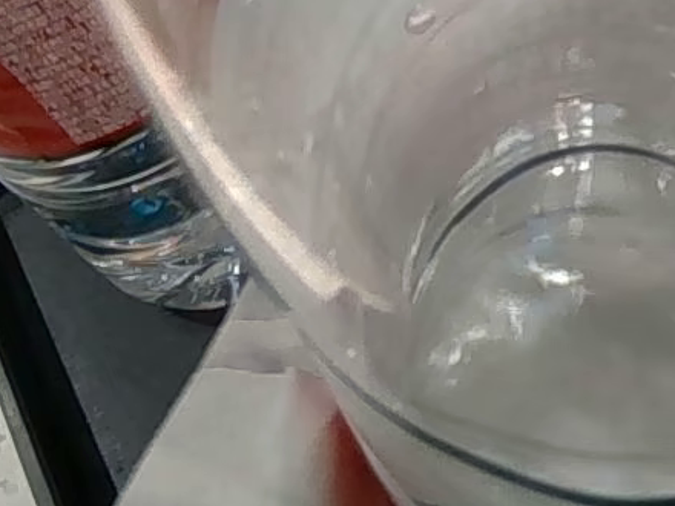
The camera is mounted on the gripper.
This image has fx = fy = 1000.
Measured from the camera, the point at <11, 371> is 10.1 inches away.
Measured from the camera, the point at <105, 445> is 9.5 inches away.
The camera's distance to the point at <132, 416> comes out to 9.6 inches.
